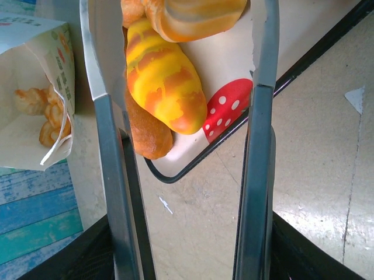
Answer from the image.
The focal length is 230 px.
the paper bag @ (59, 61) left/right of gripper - left
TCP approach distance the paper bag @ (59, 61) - 0.29 m
